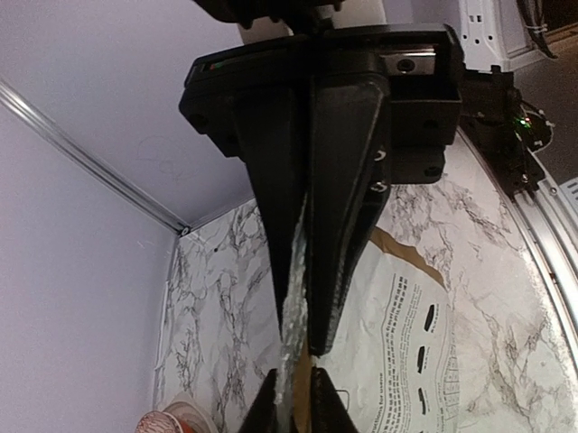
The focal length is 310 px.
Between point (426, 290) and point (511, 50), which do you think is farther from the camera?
point (511, 50)

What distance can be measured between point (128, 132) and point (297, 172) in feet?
2.169

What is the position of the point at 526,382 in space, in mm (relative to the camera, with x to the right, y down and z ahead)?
(253, 174, 235)

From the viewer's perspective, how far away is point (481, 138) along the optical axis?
0.384m

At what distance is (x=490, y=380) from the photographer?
10.25 inches

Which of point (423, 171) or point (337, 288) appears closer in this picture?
point (337, 288)

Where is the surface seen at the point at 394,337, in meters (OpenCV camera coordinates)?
(0.053, 0.061, 0.149)

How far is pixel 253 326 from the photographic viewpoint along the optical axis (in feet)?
1.612

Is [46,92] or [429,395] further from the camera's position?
[46,92]

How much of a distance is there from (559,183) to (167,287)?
2.674ft

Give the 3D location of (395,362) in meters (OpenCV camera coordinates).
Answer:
(0.053, 0.074, 0.145)

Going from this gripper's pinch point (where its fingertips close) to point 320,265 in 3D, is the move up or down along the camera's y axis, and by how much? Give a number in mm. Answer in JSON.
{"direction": "up", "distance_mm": 42}

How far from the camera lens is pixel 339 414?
65 millimetres

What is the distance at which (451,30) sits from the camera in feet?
0.252

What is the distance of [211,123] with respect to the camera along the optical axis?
104 mm

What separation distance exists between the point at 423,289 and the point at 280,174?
130 mm

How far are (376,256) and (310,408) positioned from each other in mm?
90

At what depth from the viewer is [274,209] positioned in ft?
0.275

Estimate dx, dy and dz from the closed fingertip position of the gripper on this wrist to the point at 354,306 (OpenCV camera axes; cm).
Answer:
(2.6, -1.5, 4.1)

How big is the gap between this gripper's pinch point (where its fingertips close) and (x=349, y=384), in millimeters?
38

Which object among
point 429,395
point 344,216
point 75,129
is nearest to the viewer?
point 344,216

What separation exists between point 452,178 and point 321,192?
1.377 feet

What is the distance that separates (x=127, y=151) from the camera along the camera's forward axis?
0.635 m

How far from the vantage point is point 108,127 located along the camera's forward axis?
578 millimetres

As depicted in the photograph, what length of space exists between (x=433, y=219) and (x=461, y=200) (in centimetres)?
5.1

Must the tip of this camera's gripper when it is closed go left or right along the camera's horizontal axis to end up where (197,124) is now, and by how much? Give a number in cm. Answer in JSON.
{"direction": "left", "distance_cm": 3.7}

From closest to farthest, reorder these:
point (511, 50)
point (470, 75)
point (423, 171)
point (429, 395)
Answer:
point (423, 171) → point (429, 395) → point (470, 75) → point (511, 50)
